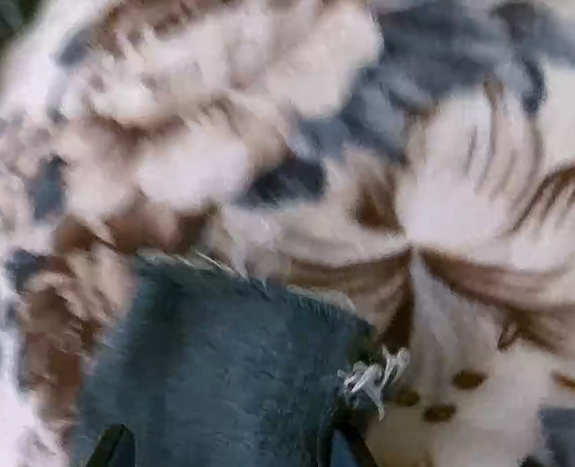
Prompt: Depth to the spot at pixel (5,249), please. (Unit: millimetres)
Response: About 270 millimetres.

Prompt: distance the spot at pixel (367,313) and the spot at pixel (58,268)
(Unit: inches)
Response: About 7.7 inches.

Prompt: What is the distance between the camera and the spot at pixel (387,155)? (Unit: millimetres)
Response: About 164 millimetres.

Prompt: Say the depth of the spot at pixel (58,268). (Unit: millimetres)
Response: About 237 millimetres.

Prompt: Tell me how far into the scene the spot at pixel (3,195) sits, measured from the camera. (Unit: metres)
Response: About 0.286 metres.

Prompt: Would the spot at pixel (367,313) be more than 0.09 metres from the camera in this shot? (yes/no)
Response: Yes.

